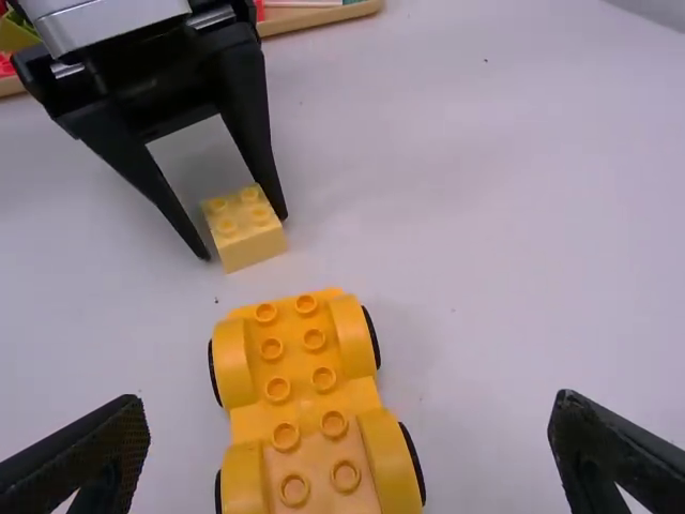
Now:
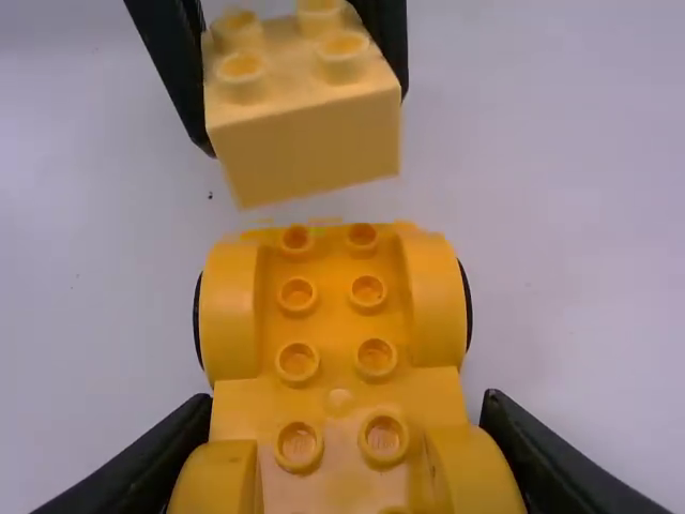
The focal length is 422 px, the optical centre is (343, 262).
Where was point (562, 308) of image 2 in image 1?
[477, 318]
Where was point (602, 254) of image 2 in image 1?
[494, 273]
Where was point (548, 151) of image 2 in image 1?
[444, 204]
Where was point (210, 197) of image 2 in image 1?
[216, 302]
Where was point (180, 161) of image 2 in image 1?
[181, 278]
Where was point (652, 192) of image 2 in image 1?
[518, 218]
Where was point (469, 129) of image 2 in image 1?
[386, 200]
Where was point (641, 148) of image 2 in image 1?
[505, 186]
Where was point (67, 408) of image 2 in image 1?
[168, 481]
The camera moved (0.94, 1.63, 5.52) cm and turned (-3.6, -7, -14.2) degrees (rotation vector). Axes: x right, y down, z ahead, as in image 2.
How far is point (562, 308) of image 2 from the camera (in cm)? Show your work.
Same point in image 1: (477, 318)
Lens distortion: small
With the camera's turn undone = (477, 318) rotated by (3.6, 7, 14.2) degrees = (519, 332)
Shift in x = 519 - 562 = -43 px
Pixels from centre = 519 - 343 = 176 px
Depth = (focal length * move right - pixels from centre * move ahead) / shift = (422 * 0.94 - 176 * 5.52) / (-43) = (396.68 - 971.52) / (-43) = -574.84 / (-43) = 13.4 cm
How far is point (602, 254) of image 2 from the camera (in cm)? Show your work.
Same point in image 1: (494, 273)
Lens distortion: small
With the camera's turn undone = (494, 273) rotated by (3.6, 7, 14.2) degrees = (550, 292)
Shift in x = 550 - 602 = -52 px
Pixels from centre = 550 - 343 = 207 px
Depth = (focal length * move right - pixels from centre * move ahead) / shift = (422 * 0.94 - 207 * 5.52) / (-52) = (396.68 - 1142.64) / (-52) = -745.96 / (-52) = 14.3 cm
